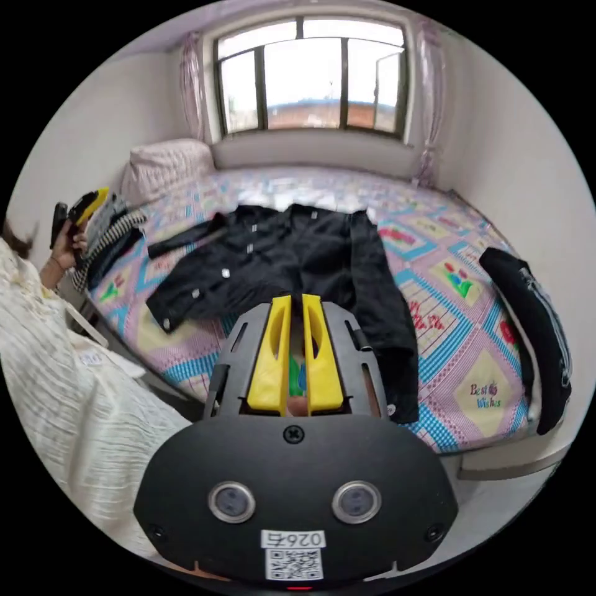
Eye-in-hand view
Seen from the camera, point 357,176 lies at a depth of 118 centimetres.
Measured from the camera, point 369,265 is 38 centimetres away.
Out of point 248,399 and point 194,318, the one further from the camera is point 194,318.
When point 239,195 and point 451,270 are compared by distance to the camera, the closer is point 451,270.
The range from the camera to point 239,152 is 153 centimetres.
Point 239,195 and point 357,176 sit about 99 centimetres from each other.
